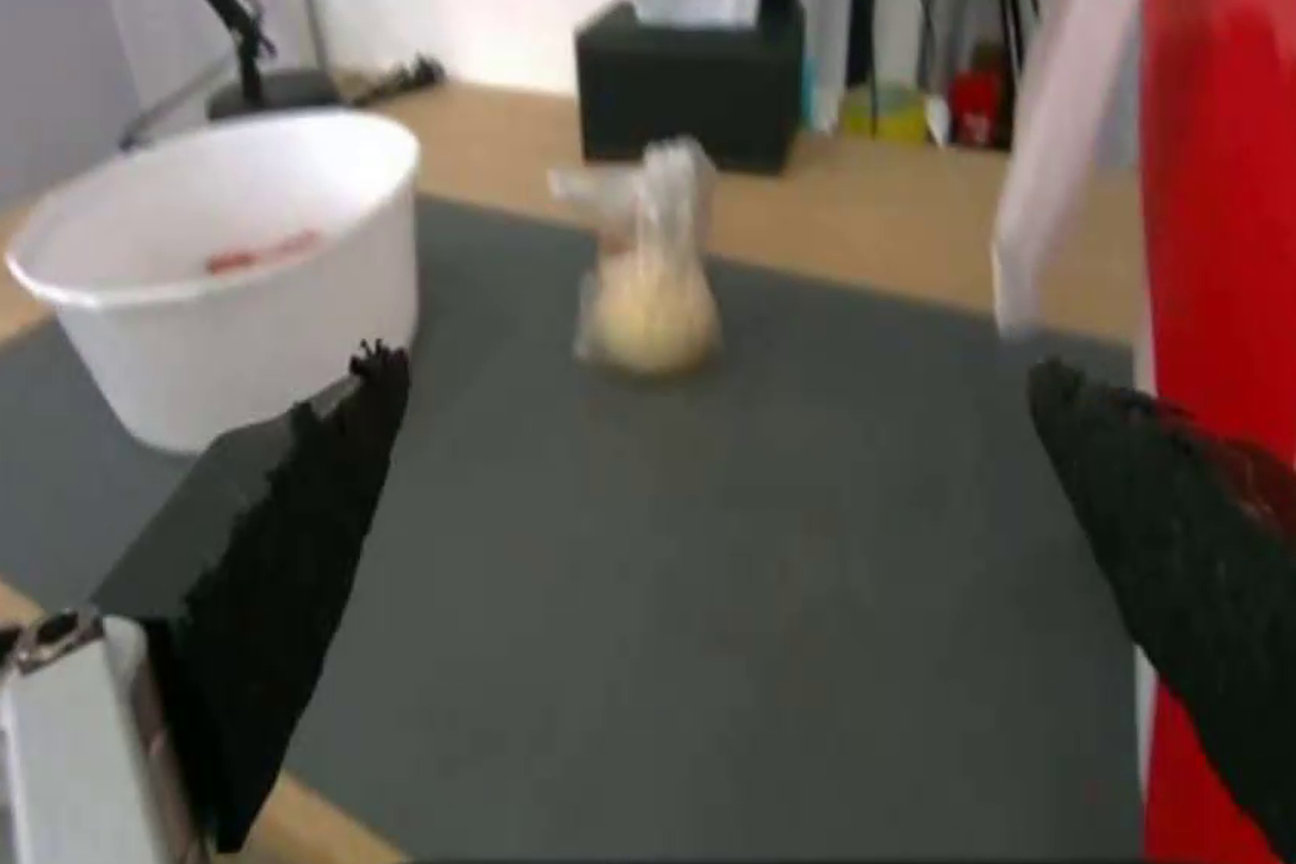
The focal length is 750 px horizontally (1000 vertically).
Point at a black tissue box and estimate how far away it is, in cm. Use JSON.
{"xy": [717, 86], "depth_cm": 65.2}
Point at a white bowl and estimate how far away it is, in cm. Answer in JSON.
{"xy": [196, 354], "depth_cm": 37.6}
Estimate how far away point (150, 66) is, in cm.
113.4
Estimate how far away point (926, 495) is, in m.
0.378
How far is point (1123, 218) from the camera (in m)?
0.584
